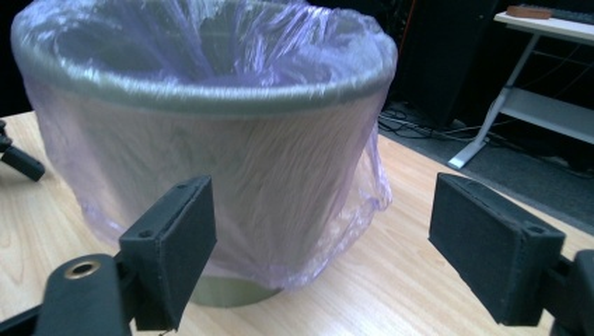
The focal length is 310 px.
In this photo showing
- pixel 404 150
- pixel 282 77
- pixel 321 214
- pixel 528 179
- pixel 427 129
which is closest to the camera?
pixel 321 214

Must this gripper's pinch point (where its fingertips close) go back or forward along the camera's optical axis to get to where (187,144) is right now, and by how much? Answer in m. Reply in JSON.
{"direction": "forward", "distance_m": 0.024}

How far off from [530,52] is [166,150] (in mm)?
1837

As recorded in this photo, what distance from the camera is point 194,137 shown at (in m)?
0.133

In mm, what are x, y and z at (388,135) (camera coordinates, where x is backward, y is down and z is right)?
(-1823, -198, 553)

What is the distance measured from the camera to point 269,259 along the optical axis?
0.197m

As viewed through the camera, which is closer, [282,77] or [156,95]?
[156,95]

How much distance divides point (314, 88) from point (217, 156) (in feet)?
0.176

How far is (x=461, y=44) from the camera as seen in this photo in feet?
4.837

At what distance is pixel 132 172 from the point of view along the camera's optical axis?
0.152 meters

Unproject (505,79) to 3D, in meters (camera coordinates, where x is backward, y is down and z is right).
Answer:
(-1.622, -0.478, 1.120)

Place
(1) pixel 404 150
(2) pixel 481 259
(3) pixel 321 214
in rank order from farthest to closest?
(1) pixel 404 150
(3) pixel 321 214
(2) pixel 481 259

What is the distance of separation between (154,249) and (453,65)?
178.0 centimetres

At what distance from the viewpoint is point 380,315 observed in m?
0.259

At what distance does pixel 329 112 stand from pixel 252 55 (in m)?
0.161

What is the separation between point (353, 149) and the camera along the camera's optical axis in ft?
0.575

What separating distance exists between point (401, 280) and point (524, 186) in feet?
5.410

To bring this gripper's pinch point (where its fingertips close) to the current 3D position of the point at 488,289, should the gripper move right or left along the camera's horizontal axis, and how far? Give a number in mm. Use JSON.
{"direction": "right", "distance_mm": 37}

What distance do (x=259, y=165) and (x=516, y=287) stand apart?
10.9 centimetres

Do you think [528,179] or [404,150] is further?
[528,179]

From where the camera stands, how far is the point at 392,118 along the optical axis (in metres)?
1.998

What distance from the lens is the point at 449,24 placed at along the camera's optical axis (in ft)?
5.089

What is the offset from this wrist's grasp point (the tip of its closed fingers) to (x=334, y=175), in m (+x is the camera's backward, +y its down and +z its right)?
(-0.065, -0.002, 0.013)

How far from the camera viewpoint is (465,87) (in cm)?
157.5

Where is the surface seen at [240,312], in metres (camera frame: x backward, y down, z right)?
(-0.248, 0.119, -0.046)

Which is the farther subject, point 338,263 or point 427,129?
point 427,129

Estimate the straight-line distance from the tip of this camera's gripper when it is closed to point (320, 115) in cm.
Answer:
4.2
